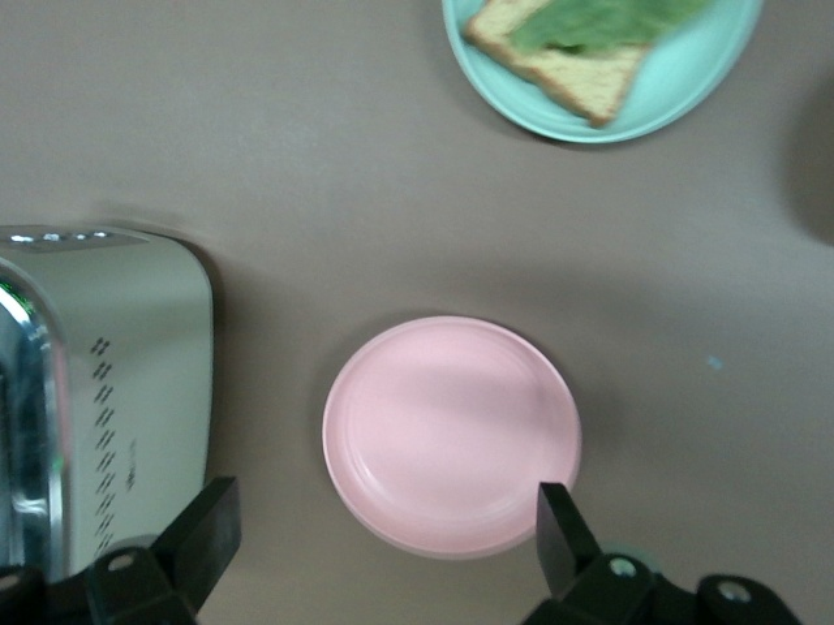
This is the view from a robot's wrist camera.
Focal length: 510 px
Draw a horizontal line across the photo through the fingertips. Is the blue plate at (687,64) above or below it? Above.
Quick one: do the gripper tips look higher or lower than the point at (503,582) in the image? Higher.
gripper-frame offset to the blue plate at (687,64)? Right by 19.0 centimetres, then up by 21.8 centimetres, then forward by 19.4 centimetres.
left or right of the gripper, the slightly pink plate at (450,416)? Right.
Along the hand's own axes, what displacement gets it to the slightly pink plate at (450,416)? Right by 3.3 centimetres, then down by 3.9 centimetres, then forward by 24.3 centimetres.
